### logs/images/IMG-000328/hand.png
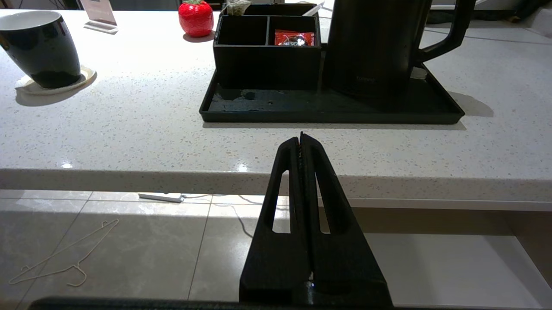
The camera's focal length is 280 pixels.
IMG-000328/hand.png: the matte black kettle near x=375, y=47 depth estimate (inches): 14.6
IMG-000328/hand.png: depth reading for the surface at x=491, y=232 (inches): 28.9
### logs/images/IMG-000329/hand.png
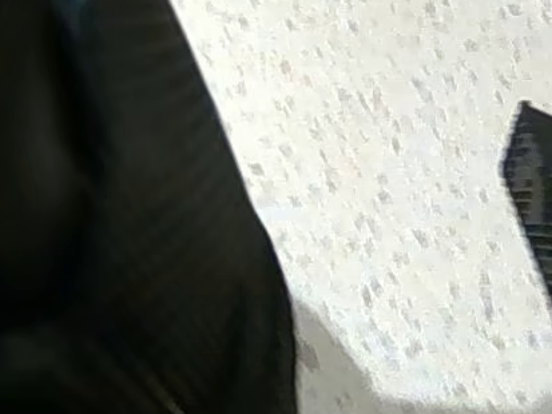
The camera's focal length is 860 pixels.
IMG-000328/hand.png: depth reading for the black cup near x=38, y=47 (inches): 15.7
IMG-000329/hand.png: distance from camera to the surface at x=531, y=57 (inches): 10.5
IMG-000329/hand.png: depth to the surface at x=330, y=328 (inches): 8.8
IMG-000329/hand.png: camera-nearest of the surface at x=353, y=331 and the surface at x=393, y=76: surface at x=353, y=331
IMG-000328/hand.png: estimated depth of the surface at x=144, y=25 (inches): 24.3
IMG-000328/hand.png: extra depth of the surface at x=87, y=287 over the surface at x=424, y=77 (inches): 27.2
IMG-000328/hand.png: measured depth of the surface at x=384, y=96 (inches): 16.4
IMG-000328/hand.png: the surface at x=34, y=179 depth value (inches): 12.6
